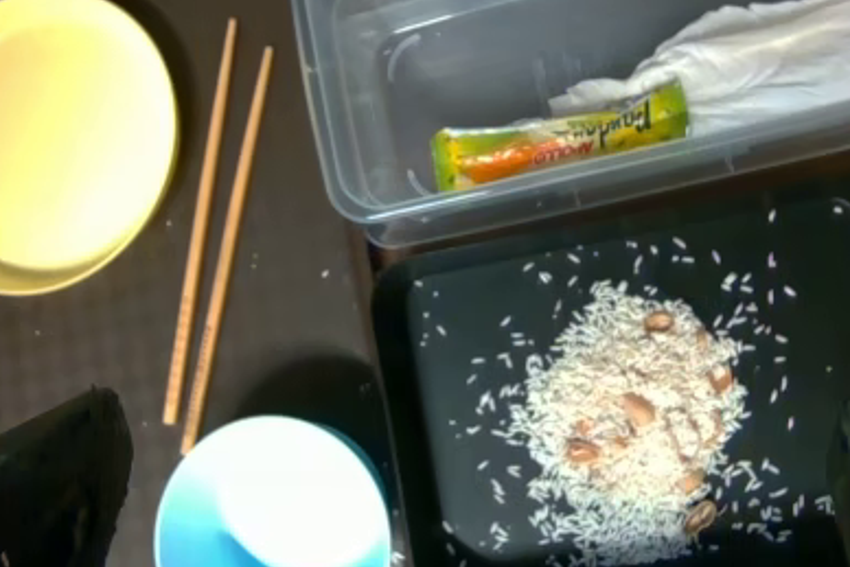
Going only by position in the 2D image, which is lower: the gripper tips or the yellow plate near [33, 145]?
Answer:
The gripper tips
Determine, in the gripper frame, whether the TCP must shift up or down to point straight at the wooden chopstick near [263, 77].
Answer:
down
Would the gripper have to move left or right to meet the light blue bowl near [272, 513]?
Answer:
left
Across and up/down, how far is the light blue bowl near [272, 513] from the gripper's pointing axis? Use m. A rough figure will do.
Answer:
left: 0.11 / down: 0.24
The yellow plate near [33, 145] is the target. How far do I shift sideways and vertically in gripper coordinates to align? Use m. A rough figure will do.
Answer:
left: 0.27 / down: 0.08
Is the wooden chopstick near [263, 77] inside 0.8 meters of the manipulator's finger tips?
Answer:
Yes
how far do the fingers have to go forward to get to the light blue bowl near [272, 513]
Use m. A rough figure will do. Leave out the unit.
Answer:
0.20
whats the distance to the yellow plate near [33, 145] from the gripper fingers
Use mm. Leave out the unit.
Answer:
442
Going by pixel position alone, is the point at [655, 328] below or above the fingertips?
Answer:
Above
